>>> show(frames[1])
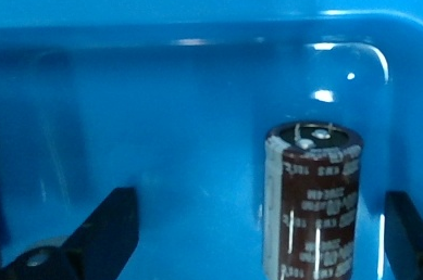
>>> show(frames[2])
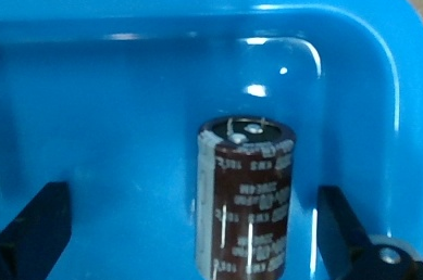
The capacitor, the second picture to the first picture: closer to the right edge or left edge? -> right edge
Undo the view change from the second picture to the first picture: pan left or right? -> right
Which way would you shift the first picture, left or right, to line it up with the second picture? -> left
